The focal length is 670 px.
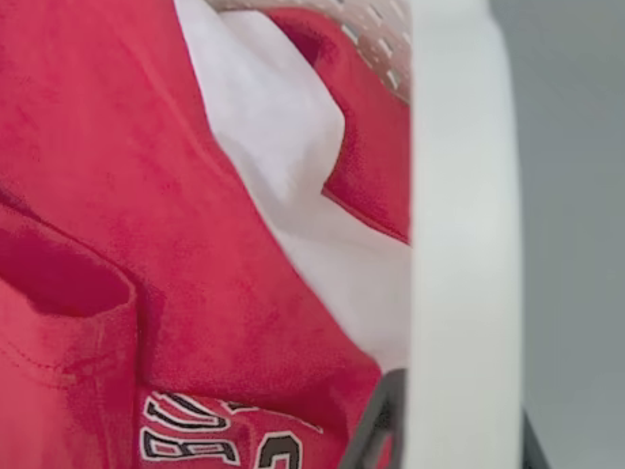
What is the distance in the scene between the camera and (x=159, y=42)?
6.48 inches

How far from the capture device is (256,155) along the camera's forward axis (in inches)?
6.24

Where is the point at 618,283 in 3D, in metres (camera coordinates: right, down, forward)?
(0.161, 0.026, 0.327)

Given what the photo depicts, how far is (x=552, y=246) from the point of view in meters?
0.34

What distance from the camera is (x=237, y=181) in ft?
0.53

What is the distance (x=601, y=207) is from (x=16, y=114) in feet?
0.89

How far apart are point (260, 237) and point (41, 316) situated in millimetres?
51

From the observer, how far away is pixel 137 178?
0.555ft

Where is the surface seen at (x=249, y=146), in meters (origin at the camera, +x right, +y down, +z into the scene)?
(-0.014, -0.020, 0.159)

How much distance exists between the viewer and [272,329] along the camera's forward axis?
15.9cm

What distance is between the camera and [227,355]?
164 millimetres

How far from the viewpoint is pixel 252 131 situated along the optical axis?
158 mm

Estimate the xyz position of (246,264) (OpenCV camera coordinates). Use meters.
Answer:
(-0.015, 0.007, 0.161)

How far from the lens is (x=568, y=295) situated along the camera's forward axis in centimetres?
33.5
